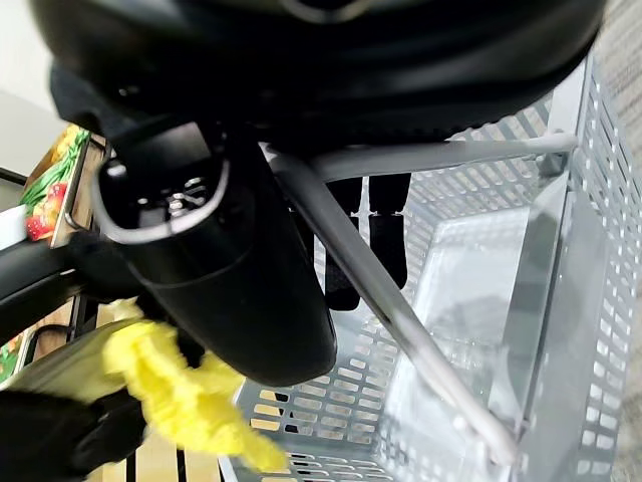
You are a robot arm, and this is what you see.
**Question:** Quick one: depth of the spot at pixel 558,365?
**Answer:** about 0.158 m

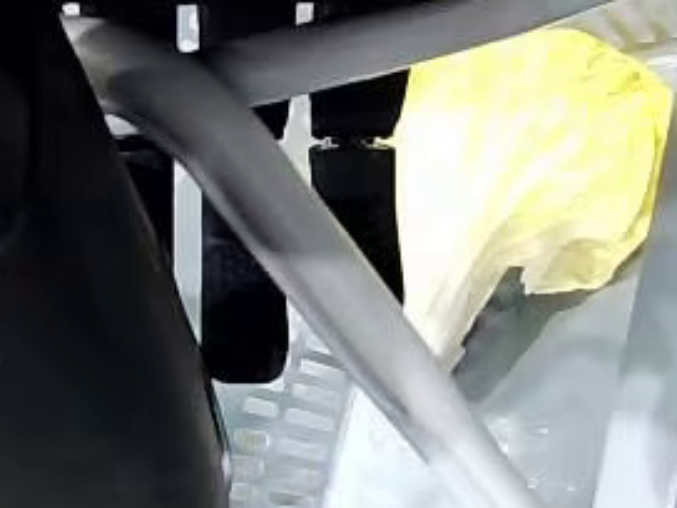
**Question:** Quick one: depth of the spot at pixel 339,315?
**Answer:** about 0.088 m

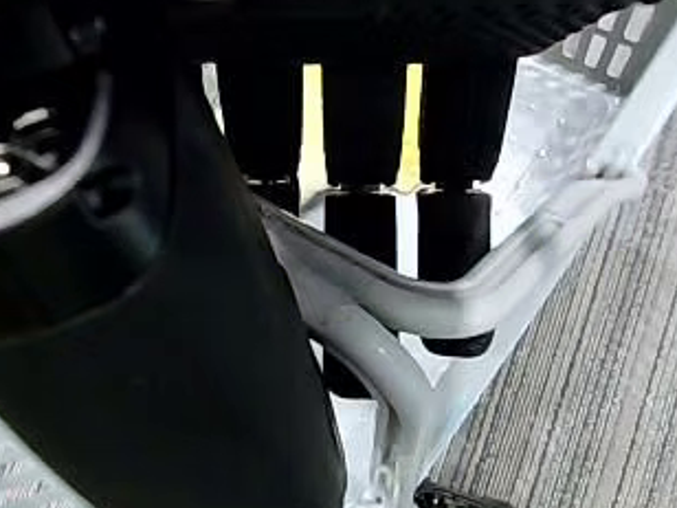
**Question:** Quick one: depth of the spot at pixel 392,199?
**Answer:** about 0.142 m

